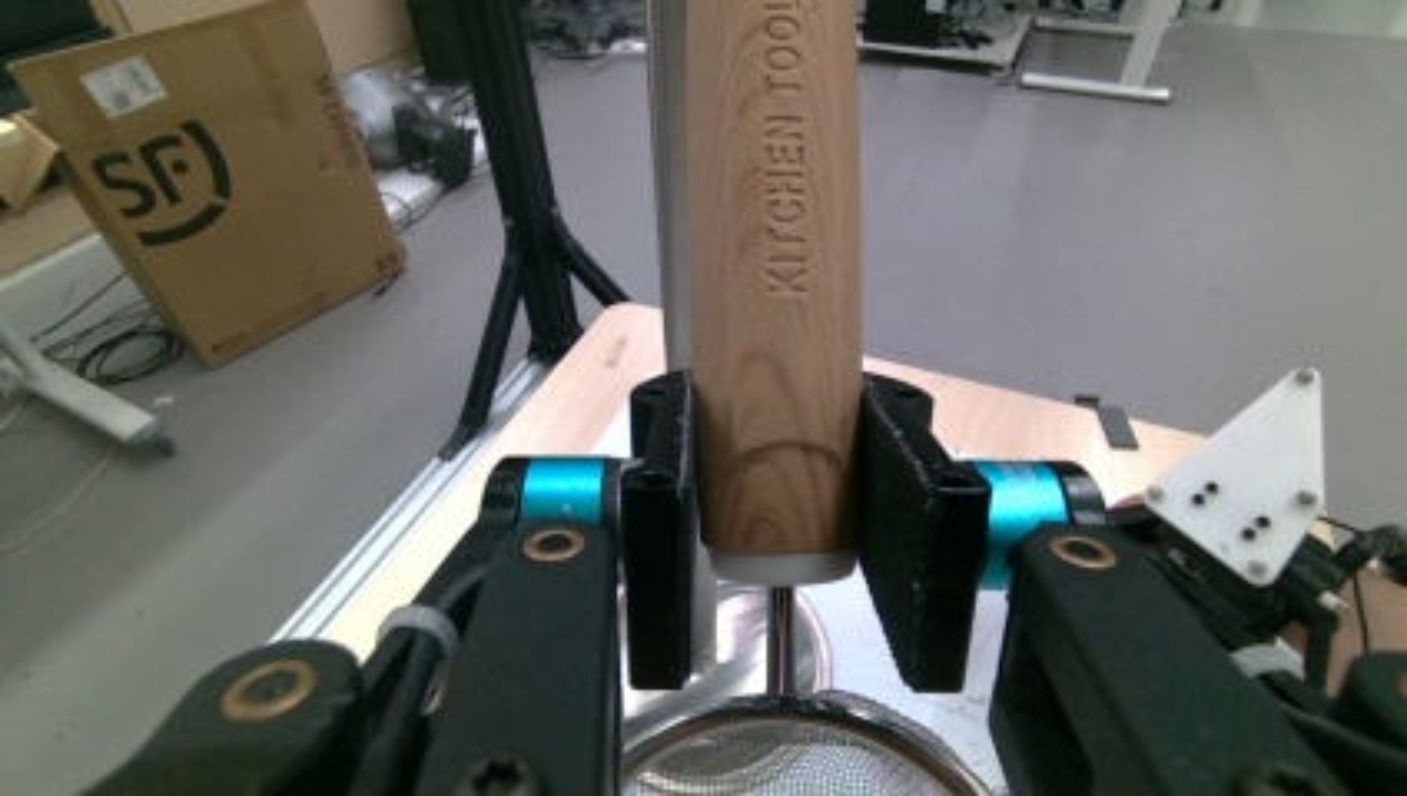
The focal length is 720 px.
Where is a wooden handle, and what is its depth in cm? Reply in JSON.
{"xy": [774, 107], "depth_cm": 9.0}
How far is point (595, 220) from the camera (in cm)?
200.9
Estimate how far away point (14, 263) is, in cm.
186.5
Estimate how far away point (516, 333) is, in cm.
160.5
